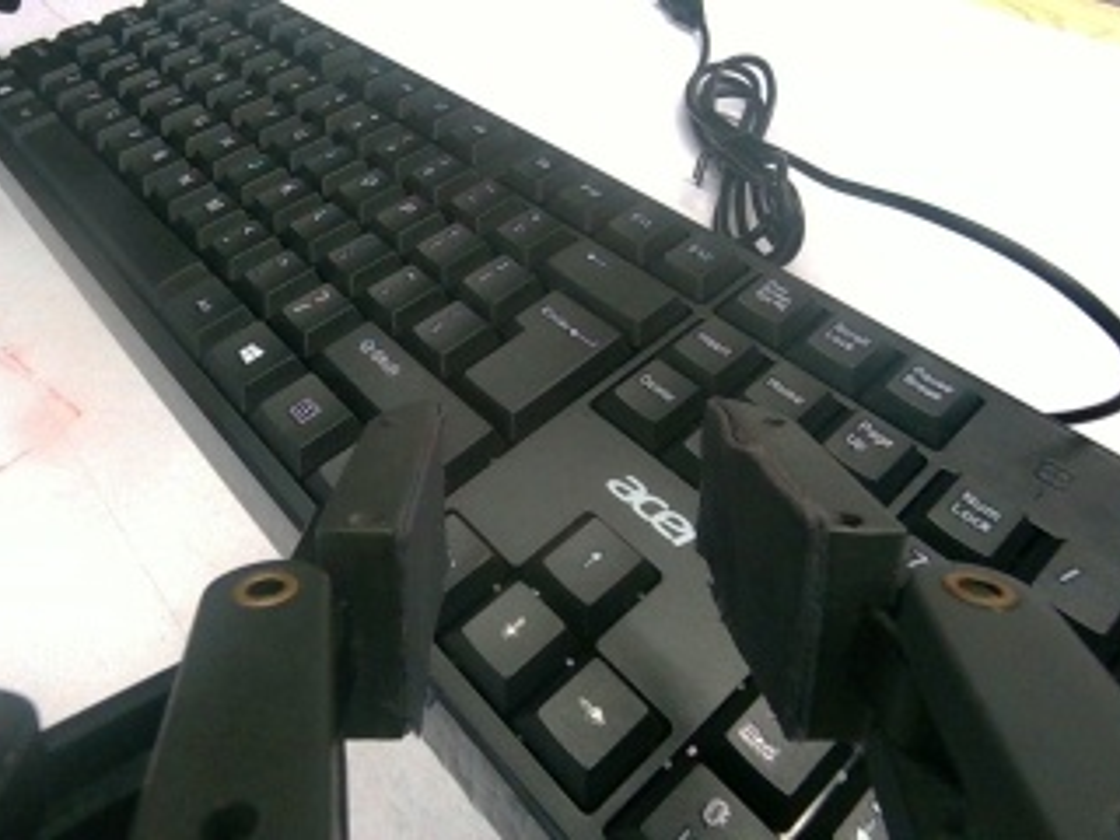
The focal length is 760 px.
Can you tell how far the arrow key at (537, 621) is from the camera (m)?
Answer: 0.130 meters
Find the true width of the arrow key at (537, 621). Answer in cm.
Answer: 1.7 centimeters
